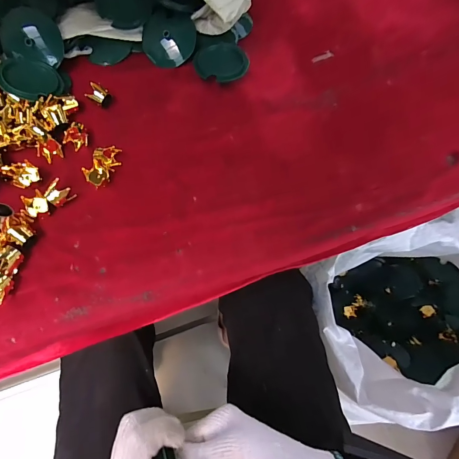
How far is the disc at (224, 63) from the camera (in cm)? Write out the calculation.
Edges: (193, 63), (249, 63)
Actual size ≈ 7.8 cm
Size in the image = 249 - 193 = 56 px
Focal length ≈ 310 px
Distance from the camera = focal length * actual size / size in the image = 310 * 7.8 / 56 = 43.2 cm
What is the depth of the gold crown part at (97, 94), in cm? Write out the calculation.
Edges: (89, 85), (111, 97)
Actual size ≈ 3.3 cm
Size in the image = sqrt((111 - 89)^2 + (97 - 85)^2) = 25 px
Distance from the camera = focal length * actual size / size in the image = 310 * 3.3 / 25 = 40.9 cm
